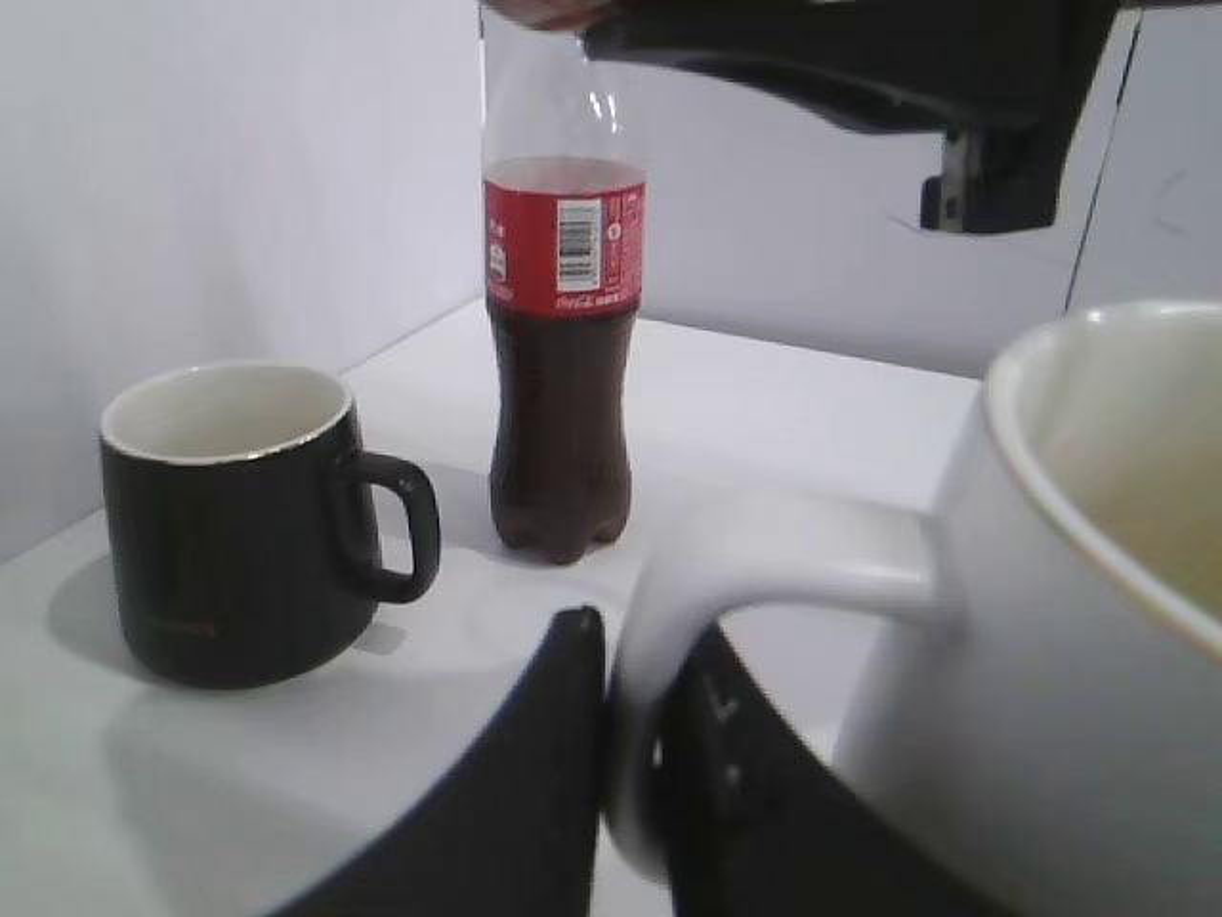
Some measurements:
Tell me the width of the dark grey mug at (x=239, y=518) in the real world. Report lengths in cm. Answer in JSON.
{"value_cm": 10.8}

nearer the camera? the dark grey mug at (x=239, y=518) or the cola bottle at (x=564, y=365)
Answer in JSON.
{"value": "dark grey mug"}

